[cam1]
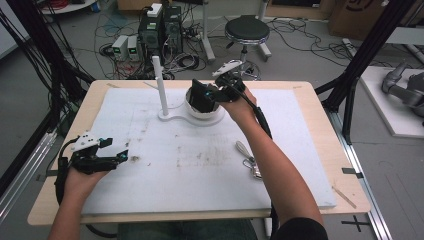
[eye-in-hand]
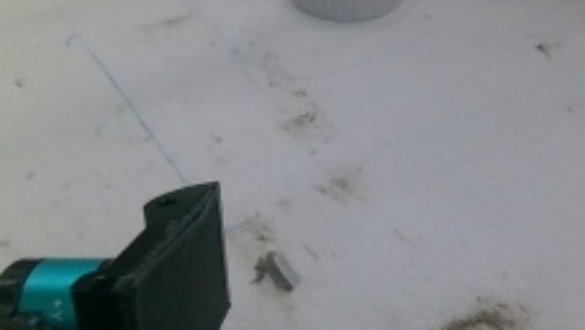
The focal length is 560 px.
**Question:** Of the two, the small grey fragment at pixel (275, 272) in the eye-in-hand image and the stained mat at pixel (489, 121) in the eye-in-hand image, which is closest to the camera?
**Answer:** the small grey fragment

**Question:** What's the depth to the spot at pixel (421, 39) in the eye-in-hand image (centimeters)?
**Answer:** 26.0 centimetres

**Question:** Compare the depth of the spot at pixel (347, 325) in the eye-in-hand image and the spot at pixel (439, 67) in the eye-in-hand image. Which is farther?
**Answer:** the spot at pixel (439, 67) in the eye-in-hand image

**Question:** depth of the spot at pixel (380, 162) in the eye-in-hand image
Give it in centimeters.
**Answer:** 20.4 centimetres

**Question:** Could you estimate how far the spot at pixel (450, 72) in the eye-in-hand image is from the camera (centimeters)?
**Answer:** 24.1 centimetres

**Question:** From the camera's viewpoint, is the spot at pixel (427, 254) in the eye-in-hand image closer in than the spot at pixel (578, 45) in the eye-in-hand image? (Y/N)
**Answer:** Y

